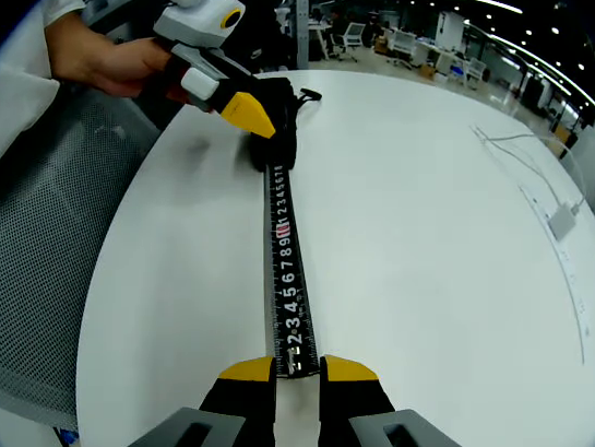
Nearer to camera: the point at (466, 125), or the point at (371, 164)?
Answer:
The point at (371, 164).
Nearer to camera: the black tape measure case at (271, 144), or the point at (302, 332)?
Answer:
The point at (302, 332).
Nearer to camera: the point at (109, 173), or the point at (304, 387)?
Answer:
The point at (304, 387).
